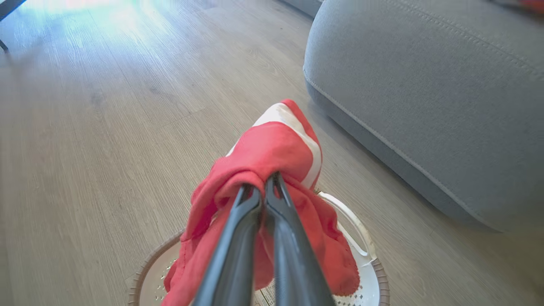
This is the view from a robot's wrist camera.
The distance from the camera to point (500, 108) comes out to 26.8 cm.
The depth of point (358, 119) is 46.5 cm.
From the lens, point (452, 52) is about 28.9 cm away.
